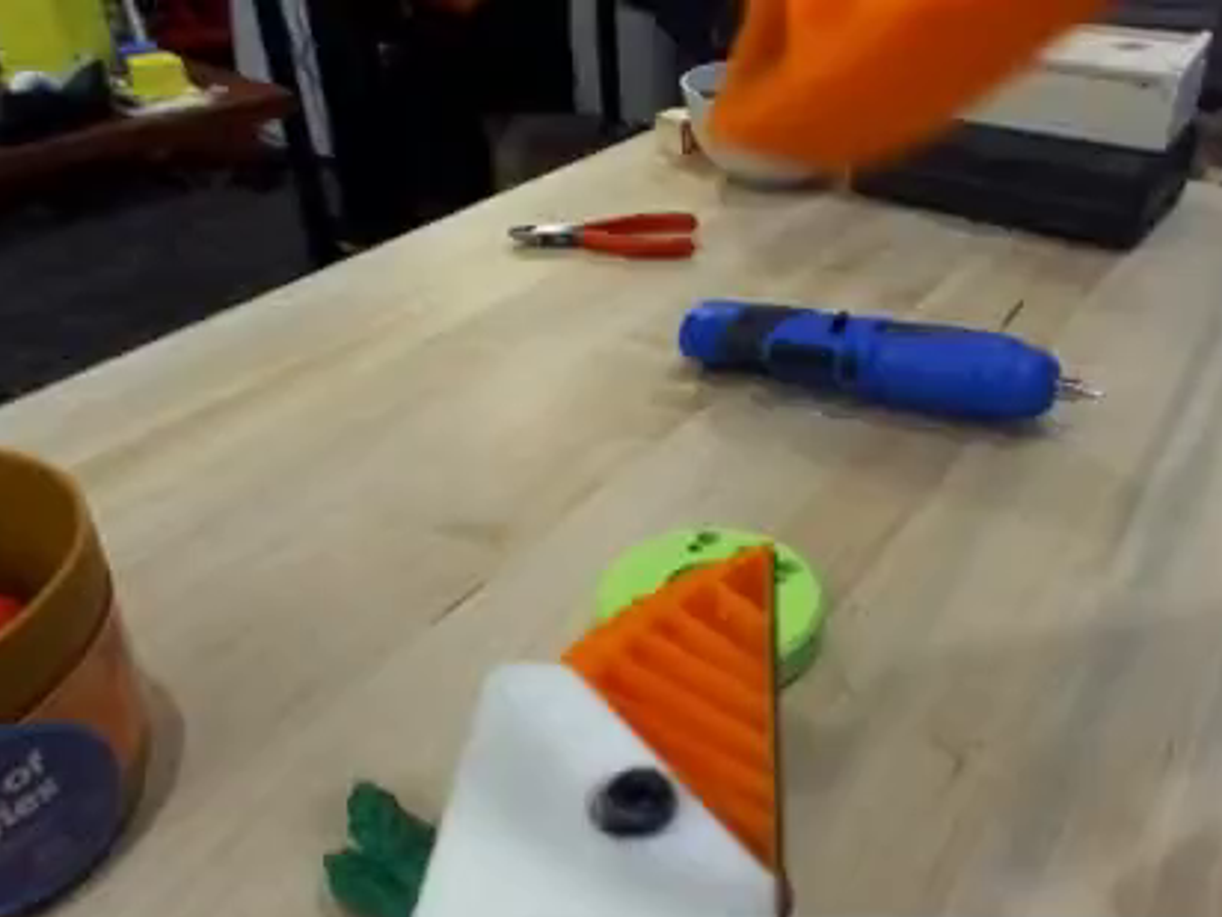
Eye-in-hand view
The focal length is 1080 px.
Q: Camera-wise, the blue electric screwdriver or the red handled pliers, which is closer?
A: the blue electric screwdriver
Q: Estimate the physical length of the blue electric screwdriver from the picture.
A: 0.237 m
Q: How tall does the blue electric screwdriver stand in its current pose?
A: 0.043 m
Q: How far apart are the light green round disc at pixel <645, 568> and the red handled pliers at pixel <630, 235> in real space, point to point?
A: 0.401 m
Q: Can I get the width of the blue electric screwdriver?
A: 0.042 m
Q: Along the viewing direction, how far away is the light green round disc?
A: 0.434 m
